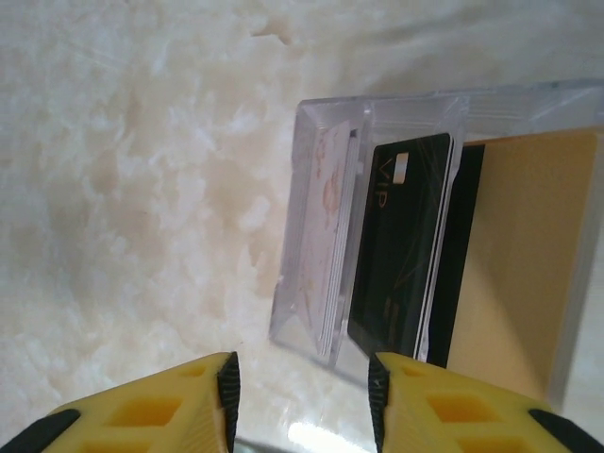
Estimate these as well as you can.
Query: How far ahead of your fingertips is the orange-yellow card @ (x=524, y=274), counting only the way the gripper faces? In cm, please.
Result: About 1.4 cm along the axis.
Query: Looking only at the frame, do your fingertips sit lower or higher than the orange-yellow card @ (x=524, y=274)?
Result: The fingertips are lower in the frame.
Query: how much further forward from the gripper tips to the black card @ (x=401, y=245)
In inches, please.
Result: About 1.7 in, forward only.
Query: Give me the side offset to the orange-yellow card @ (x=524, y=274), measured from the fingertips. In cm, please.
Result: Should be 5.8 cm to the right.
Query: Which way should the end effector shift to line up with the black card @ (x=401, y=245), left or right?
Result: Right, I think.
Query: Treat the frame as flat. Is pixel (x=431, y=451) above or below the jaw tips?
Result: In the frame, pixel (x=431, y=451) is below the jaw tips.
